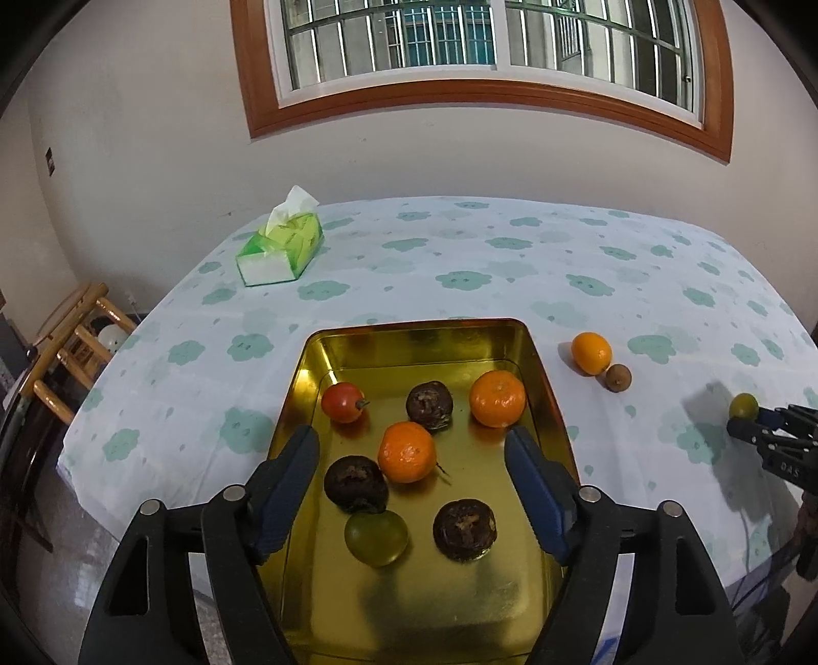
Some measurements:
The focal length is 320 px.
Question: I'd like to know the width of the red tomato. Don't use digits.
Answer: Three centimetres.

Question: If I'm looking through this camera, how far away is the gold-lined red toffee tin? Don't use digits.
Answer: Twenty-five centimetres.

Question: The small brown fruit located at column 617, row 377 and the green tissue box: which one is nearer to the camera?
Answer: The small brown fruit.

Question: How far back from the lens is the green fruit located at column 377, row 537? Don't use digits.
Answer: Fifteen centimetres.

